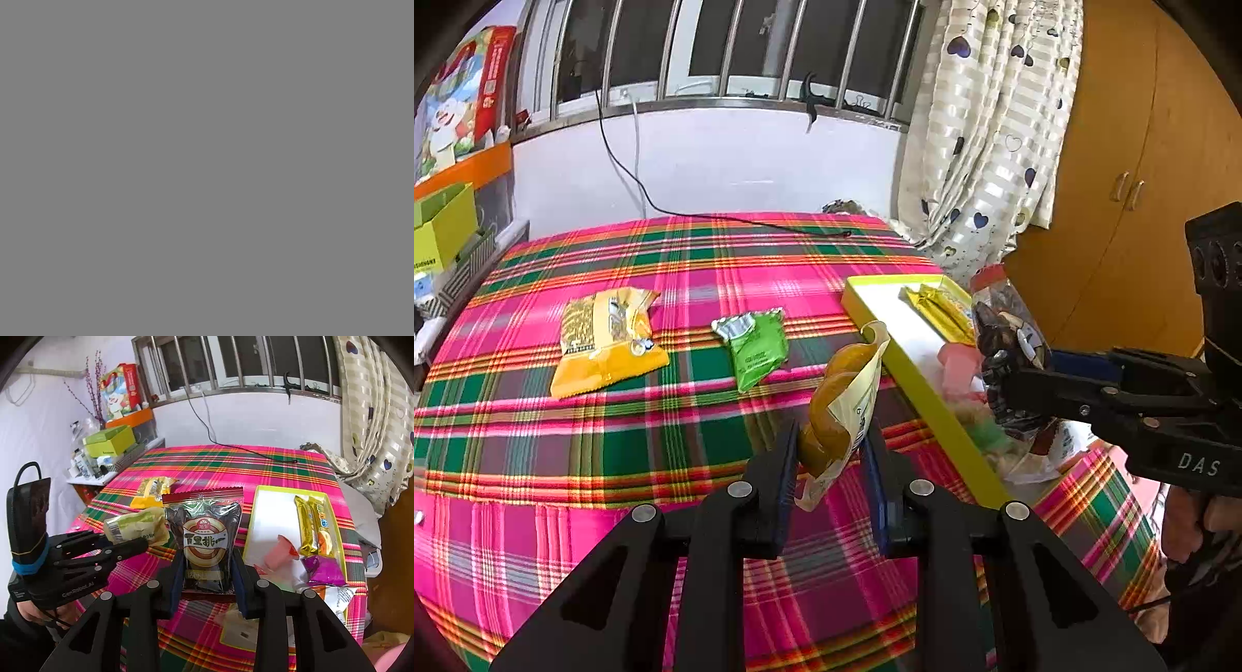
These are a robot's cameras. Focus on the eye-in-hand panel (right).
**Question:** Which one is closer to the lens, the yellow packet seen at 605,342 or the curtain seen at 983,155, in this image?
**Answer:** That's the yellow packet.

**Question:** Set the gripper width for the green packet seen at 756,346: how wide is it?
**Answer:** Roughly 46mm.

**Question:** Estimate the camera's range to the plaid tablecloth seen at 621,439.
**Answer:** 187mm from the camera.

